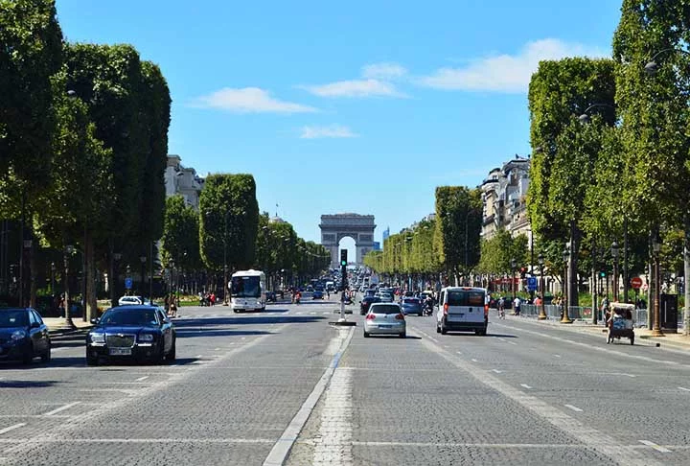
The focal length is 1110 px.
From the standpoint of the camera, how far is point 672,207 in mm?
47031

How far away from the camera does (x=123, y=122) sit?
63094mm

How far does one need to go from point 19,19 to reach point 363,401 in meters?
28.1

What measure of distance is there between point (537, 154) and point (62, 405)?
190ft

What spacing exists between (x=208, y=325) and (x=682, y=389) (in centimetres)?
4350

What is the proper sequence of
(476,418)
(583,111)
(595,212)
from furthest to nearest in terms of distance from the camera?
1. (583,111)
2. (595,212)
3. (476,418)

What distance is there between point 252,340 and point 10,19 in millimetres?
15176

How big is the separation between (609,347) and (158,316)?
22.4 metres

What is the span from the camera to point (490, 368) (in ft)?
95.2

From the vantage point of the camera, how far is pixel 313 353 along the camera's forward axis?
35469 millimetres

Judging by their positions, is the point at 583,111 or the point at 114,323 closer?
the point at 114,323

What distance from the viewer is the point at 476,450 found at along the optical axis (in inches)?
510

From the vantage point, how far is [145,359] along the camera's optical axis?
1149 inches

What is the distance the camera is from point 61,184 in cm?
5478

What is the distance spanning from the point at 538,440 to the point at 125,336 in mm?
16773

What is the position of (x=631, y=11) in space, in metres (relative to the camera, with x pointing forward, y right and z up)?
(47.84, 12.28, 9.49)

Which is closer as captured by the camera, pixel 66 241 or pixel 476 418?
pixel 476 418

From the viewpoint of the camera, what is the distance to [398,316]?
4869cm

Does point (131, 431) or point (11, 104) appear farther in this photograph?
point (11, 104)

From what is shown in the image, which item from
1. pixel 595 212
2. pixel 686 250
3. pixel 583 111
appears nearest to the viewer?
pixel 686 250

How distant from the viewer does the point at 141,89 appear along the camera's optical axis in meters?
67.8

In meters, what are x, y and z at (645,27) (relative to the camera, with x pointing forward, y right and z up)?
(47.28, 12.75, 8.72)

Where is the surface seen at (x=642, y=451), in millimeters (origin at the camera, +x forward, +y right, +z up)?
(13016, 3476, -2547)
